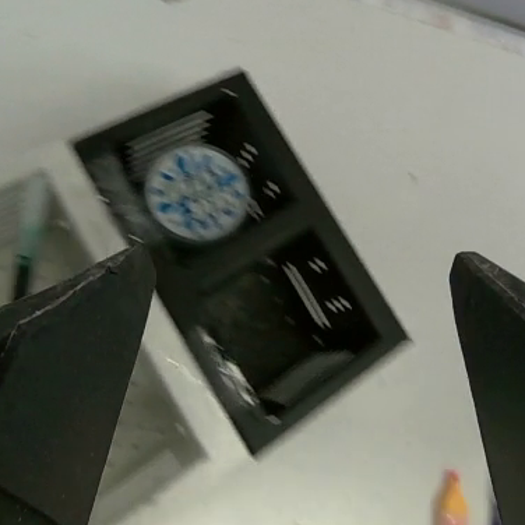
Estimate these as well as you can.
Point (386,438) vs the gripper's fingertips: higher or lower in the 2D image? lower
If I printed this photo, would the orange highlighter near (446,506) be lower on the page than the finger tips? yes
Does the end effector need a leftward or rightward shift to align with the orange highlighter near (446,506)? right
